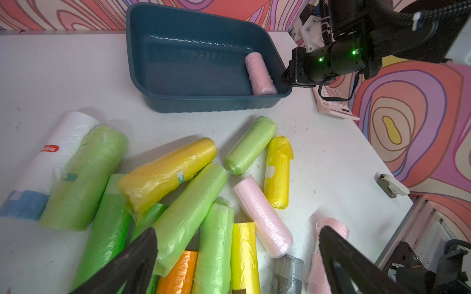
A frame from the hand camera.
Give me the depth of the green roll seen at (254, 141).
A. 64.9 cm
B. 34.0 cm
B.
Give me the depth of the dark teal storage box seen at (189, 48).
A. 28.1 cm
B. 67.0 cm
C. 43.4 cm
C.
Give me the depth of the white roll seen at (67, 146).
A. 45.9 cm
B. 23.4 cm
B.
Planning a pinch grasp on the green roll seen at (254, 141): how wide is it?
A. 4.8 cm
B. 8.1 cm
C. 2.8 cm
A.
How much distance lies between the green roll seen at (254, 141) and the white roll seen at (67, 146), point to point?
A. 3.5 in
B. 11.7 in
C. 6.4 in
B.
